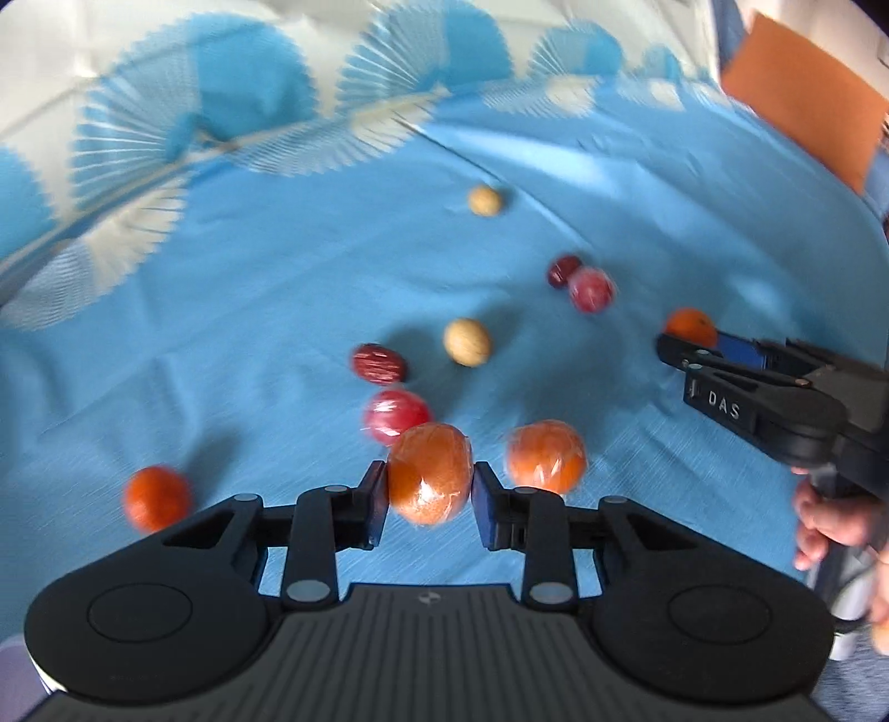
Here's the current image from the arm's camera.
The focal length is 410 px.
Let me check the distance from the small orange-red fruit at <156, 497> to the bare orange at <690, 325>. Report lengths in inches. about 12.4 inches
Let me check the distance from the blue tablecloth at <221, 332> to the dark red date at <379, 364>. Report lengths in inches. about 4.6 inches
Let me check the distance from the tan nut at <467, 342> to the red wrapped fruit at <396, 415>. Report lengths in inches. about 2.4 inches
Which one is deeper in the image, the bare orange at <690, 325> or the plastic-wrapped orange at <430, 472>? the bare orange
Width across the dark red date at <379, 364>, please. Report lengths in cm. about 2.1 centimeters
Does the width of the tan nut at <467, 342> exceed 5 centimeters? no
